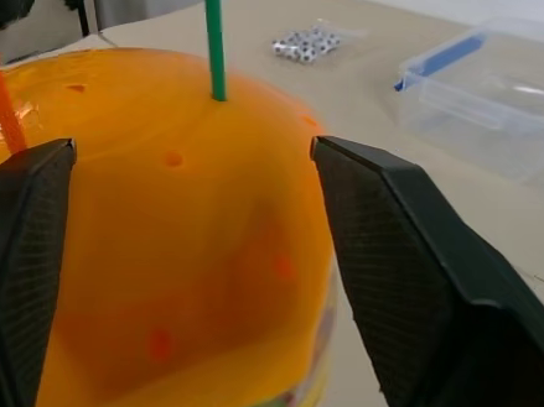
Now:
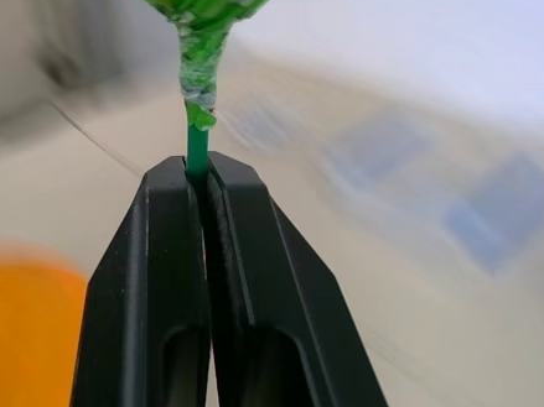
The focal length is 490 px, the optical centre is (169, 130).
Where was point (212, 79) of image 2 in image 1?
moved
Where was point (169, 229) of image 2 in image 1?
on the gripper
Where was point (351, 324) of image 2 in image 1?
on the gripper
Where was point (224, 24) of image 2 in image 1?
on the gripper
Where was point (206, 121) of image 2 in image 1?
on the gripper
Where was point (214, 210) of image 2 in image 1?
on the gripper
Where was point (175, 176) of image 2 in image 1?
on the gripper
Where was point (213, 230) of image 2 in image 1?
on the gripper
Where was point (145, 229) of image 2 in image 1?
on the gripper
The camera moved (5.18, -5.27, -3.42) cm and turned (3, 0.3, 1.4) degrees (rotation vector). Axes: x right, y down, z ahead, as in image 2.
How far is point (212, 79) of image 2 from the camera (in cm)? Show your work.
Same point in image 1: it moved, so can't triangulate
Estimated depth ≈ 9.0 cm
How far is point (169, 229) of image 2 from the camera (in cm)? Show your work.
Same point in image 1: it moves with the camera, so can't triangulate
Estimated depth ≈ 6.9 cm
